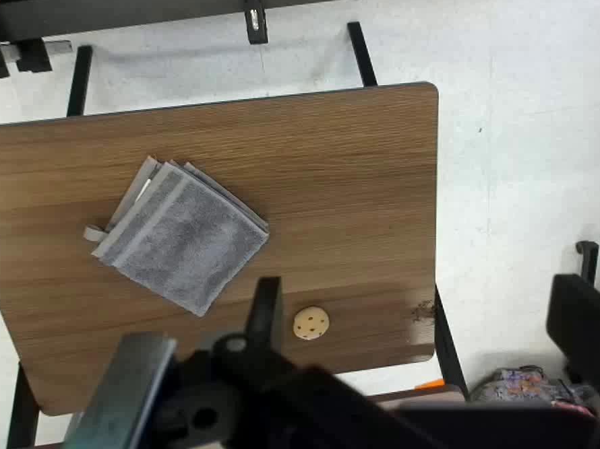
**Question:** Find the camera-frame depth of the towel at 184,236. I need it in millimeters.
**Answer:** Seen from the camera, the towel at 184,236 lies at a depth of 661 mm.

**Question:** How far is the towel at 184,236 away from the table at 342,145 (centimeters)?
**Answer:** The distance of the towel at 184,236 from the table at 342,145 is about 24.3 cm.

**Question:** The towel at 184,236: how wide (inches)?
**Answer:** The real-world width of the towel at 184,236 is close to 7.1 in.

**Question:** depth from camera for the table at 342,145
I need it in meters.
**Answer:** From the viewpoint of this photo, the table at 342,145 is 0.650 m away.

